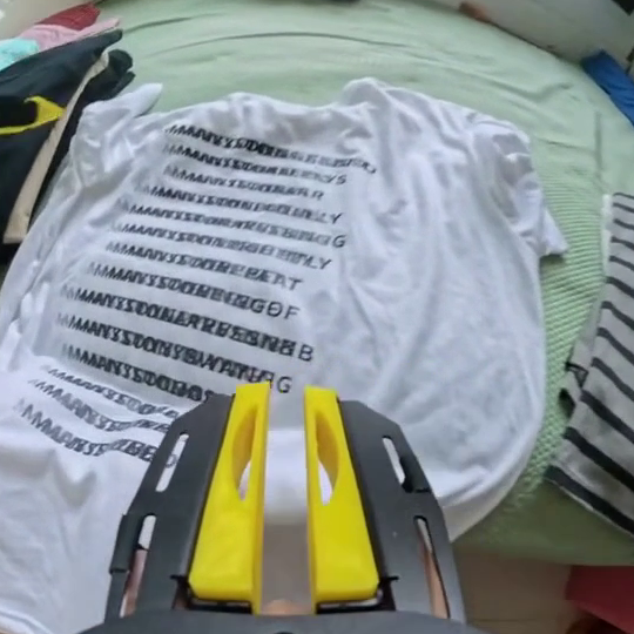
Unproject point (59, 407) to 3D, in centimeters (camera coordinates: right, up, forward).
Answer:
(-18.8, -5.6, 18.4)

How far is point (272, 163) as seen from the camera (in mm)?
312

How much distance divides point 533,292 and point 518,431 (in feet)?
0.408

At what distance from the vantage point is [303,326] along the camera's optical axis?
0.763ft

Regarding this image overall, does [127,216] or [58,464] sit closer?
[58,464]

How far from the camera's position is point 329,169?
0.308 m

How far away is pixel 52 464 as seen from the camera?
0.503 feet

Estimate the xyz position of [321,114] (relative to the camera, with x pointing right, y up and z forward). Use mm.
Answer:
(8, 238, 354)

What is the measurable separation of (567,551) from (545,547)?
0.033 meters

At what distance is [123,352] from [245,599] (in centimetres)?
22.4

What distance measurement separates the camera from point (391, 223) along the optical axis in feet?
0.911

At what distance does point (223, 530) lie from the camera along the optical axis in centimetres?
5.8

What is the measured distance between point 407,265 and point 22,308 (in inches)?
13.84

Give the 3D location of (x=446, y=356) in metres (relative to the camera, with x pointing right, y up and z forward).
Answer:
(0.093, -0.025, 0.223)

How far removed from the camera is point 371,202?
0.288 m

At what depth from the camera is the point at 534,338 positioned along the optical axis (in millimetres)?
236

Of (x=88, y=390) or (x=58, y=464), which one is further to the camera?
(x=88, y=390)

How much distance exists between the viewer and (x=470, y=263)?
10.33 inches

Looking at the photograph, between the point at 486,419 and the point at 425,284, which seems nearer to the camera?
the point at 486,419

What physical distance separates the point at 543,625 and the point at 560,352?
811mm

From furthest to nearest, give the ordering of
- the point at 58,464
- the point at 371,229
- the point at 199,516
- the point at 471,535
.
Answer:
the point at 371,229 → the point at 471,535 → the point at 58,464 → the point at 199,516

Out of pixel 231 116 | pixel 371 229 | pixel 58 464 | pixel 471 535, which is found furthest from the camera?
pixel 231 116

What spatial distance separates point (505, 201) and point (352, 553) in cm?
35.2
